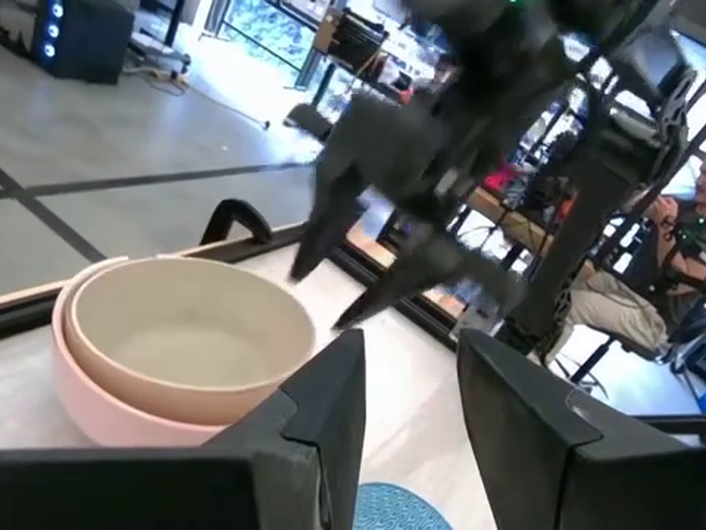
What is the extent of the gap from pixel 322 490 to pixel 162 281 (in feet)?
1.199

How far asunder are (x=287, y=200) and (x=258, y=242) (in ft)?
8.130

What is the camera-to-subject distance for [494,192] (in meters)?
1.745

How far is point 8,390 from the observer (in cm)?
34.9

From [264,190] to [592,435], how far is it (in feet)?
10.291

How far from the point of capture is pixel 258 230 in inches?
26.49

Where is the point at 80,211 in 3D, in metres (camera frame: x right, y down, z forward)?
(-1.123, -0.221, 1.986)

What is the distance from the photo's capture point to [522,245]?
5.674 feet

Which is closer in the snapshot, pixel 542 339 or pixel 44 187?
pixel 542 339

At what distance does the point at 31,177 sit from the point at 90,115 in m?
0.973

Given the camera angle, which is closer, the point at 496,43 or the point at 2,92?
the point at 496,43

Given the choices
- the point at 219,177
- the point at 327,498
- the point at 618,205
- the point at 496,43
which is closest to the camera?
the point at 327,498

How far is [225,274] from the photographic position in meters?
0.413

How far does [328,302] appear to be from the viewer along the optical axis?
66.9cm

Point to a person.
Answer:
[700, 221]

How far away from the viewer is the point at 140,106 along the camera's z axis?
335.5 centimetres

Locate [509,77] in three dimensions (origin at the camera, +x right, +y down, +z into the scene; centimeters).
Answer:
(8.1, -9.7, 24.3)

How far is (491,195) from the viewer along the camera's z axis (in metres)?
1.743
